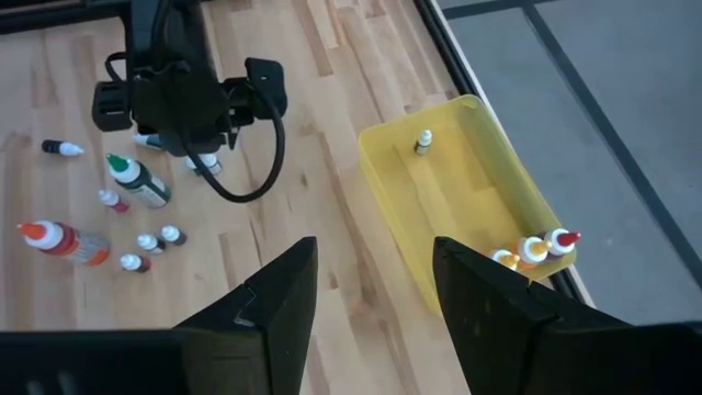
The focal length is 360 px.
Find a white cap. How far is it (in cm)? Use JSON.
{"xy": [129, 261], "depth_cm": 41.0}
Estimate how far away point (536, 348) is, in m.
0.063
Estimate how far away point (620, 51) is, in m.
1.792
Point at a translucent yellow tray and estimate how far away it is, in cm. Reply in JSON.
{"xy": [459, 192], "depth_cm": 51.1}
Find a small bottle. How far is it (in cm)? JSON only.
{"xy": [81, 247], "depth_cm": 39.8}
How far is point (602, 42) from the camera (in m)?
1.807
